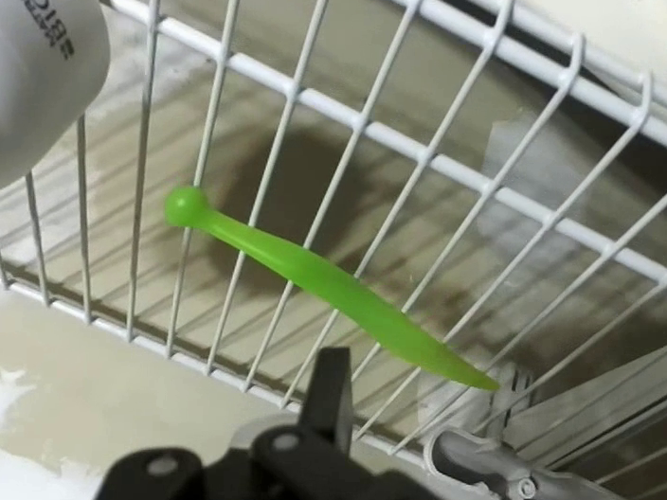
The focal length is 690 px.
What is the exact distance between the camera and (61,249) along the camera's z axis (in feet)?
1.288

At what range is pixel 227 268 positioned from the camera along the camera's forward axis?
35.5 cm

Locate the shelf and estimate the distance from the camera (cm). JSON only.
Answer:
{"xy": [601, 102], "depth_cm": 20.2}

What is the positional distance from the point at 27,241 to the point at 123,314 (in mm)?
68

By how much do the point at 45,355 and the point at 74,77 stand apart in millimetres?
261

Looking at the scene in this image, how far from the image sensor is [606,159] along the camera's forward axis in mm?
214

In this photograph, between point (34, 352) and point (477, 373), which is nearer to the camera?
point (477, 373)

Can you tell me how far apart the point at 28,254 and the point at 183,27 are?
220 millimetres

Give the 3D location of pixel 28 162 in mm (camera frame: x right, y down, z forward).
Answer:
(-95, -27, 233)

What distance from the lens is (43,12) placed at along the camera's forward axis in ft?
0.703

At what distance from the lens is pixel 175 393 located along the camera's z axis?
45.5 cm

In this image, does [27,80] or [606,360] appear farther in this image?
[606,360]

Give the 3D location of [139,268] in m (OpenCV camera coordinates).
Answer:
(-0.102, 0.010, 0.383)

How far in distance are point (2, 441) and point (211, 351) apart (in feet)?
0.412

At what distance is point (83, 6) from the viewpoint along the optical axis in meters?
0.228

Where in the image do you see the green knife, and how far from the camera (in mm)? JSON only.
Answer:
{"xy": [344, 294], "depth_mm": 301}

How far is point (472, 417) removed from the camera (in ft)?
1.223

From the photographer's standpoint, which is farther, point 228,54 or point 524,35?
point 228,54

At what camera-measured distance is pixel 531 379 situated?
329 millimetres
